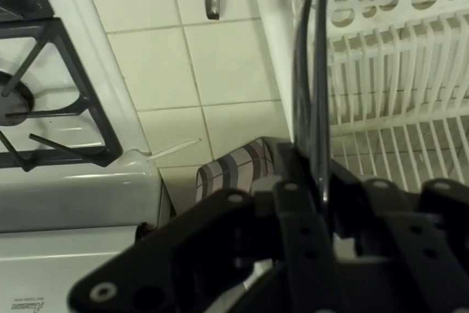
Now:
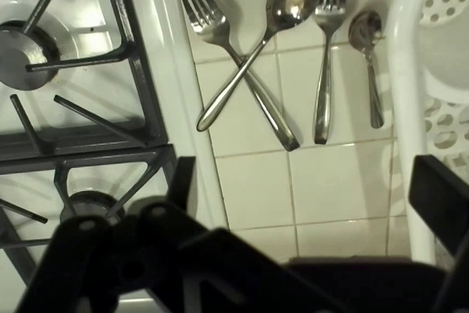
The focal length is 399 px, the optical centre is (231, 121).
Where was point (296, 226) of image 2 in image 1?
[202, 107]
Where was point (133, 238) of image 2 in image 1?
on the gripper
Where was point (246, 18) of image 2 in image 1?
out of view
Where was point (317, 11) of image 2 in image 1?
out of view
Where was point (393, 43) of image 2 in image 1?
out of view
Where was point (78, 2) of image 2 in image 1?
out of view
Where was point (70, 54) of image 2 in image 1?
out of view
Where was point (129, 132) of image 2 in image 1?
[3, 3]
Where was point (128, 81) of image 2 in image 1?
out of view
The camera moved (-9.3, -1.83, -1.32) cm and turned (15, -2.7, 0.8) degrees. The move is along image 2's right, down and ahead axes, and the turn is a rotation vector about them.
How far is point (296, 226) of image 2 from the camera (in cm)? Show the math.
Same point in image 1: (202, 107)
Lens distortion: small
With the camera's turn undone = (202, 107) rotated by (-15, 2.7, -0.8) degrees = (221, 213)
Parallax in x = 221 − 296 = -75 px
Pixels from centre = 221 − 231 = -10 px
Depth = (focal length × move right − pixels from centre × move ahead) / parallax = (399 × (-9.3) − (-10) × (-1.32)) / (-75) = (-3710.7 − 13.2) / (-75) = -3723.9 / (-75) = 49.7 cm
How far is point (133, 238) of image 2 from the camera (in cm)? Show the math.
Same point in image 1: it moves with the camera, so can't triangulate
Estimated depth ≈ 11.1 cm
